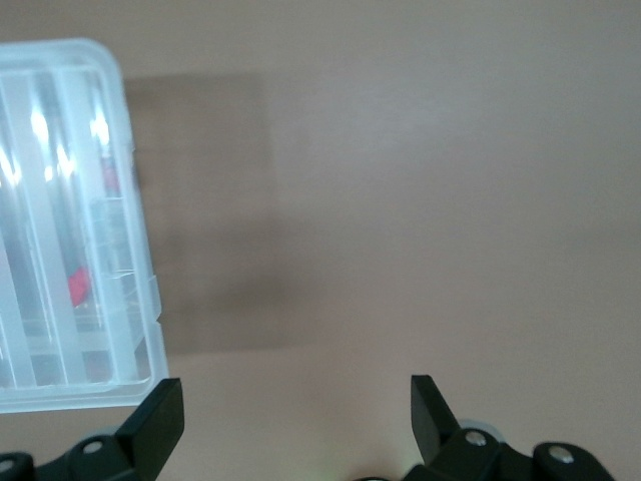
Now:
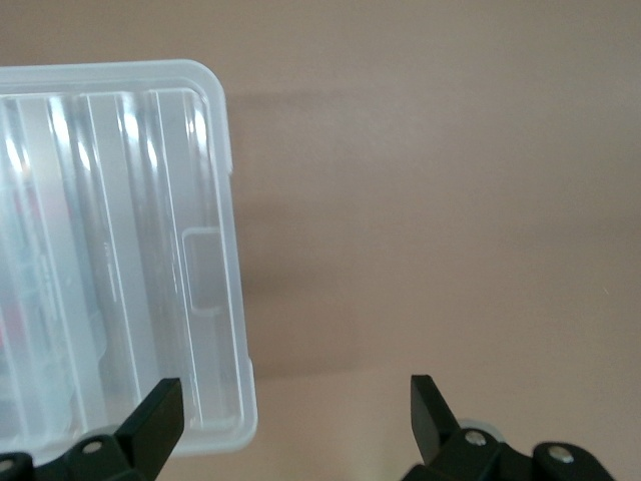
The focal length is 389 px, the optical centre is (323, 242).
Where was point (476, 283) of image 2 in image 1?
[522, 252]
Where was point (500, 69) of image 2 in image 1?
[548, 31]
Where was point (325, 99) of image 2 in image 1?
[369, 68]
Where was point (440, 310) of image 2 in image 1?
[485, 279]
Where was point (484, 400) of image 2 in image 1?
[530, 373]
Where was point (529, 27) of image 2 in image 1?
out of view
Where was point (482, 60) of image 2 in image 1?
[529, 23]
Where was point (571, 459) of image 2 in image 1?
on the gripper
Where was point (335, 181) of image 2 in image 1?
[379, 150]
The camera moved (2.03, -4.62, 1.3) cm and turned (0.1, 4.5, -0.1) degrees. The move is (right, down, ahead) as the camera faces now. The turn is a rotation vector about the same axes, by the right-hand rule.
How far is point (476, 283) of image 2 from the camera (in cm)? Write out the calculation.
Same point in image 1: (522, 252)
Lens distortion: small
Without the rotation = (522, 252) rotated by (-0.1, -4.5, 0.1) degrees = (485, 253)
Shift in y = 253 − 283 = -30 px
Pixels from centre = 253 − 242 = 11 px
Depth = (focal length × move down − pixels from centre × move ahead) / shift = (389 × (-4.62) − 11 × 1.3) / (-30) = (-1797.18 − 14.3) / (-30) = -1811.48 / (-30) = 60.4 cm
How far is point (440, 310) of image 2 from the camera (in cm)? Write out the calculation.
Same point in image 1: (485, 279)
Lens distortion: small
Without the rotation = (485, 279) rotated by (-0.1, -4.5, 0.1) degrees = (450, 279)
Shift in y = 279 − 310 = -31 px
Pixels from centre = 279 − 242 = 37 px
Depth = (focal length × move down − pixels from centre × move ahead) / shift = (389 × (-4.62) − 37 × 1.3) / (-31) = (-1797.18 − 48.1) / (-31) = -1845.28 / (-31) = 59.5 cm
